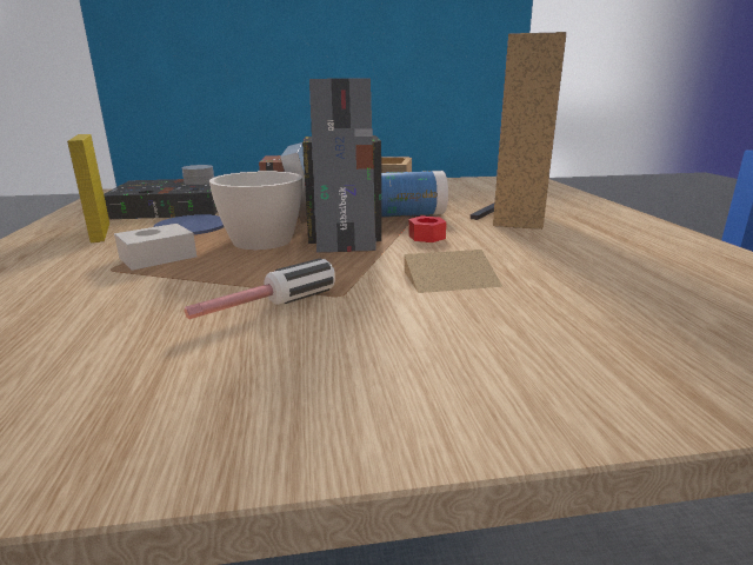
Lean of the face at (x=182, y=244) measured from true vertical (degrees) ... 0°
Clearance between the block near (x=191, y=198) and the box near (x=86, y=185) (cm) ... 2.6 cm
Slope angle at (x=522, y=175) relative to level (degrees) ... 90°
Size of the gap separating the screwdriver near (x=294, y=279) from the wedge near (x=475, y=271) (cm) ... 7.0 cm
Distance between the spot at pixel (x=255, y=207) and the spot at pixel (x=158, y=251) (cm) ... 10.5 cm
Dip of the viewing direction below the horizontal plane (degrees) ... 22°
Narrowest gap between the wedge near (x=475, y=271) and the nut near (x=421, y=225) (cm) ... 8.5 cm
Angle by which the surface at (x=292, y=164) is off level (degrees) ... 89°
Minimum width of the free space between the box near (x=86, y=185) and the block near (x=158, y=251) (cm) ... 7.6 cm
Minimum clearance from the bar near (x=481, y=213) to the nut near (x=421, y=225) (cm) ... 8.6 cm
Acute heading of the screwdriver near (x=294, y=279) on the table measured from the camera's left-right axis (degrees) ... 41°
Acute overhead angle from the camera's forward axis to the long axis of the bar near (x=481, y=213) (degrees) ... 34°
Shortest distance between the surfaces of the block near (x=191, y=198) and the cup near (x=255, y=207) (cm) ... 11.2 cm
